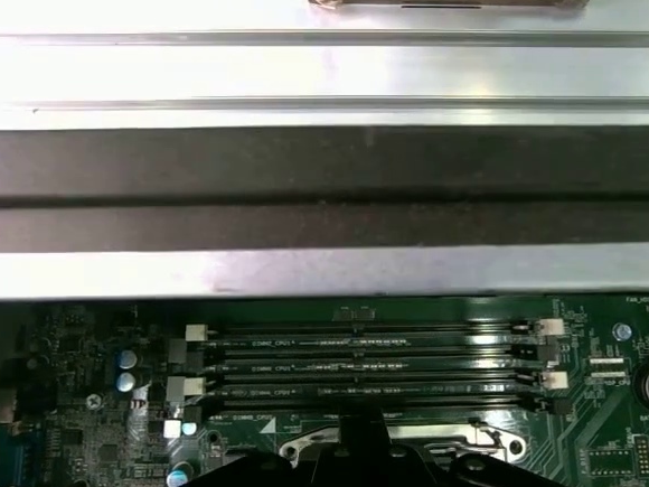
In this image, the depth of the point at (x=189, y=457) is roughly 7.2 inches.
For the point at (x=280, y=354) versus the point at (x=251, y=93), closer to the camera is the point at (x=280, y=354).
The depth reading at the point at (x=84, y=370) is 7.4 inches.
